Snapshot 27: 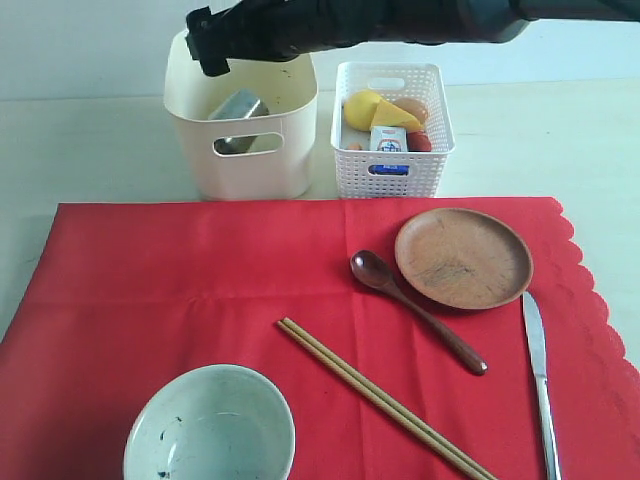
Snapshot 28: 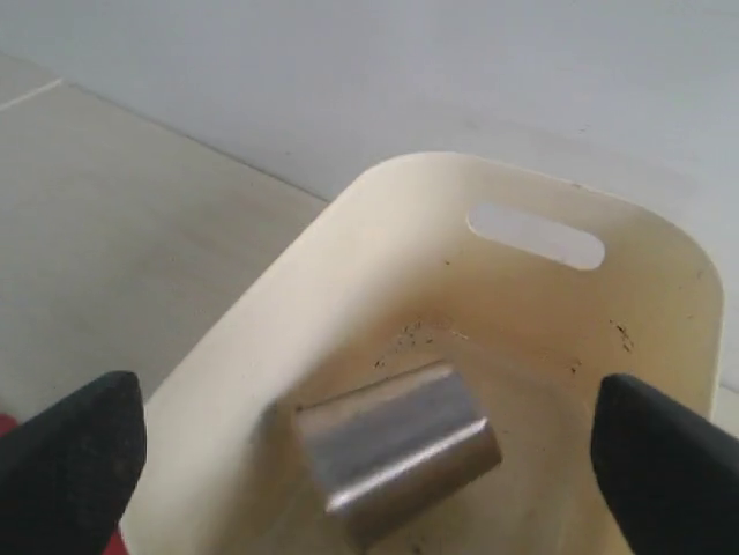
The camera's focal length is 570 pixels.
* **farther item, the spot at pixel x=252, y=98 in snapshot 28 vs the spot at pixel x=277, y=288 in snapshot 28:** The spot at pixel x=252, y=98 in snapshot 28
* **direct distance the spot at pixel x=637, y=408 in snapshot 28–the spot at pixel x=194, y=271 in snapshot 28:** 39.3 cm
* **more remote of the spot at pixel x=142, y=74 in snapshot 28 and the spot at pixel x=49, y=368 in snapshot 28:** The spot at pixel x=142, y=74 in snapshot 28
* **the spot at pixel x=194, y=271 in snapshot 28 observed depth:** 44.9 cm
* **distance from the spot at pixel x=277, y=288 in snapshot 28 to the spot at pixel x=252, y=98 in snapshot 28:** 28.4 cm
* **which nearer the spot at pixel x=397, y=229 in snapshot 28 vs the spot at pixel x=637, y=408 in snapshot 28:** The spot at pixel x=637, y=408 in snapshot 28
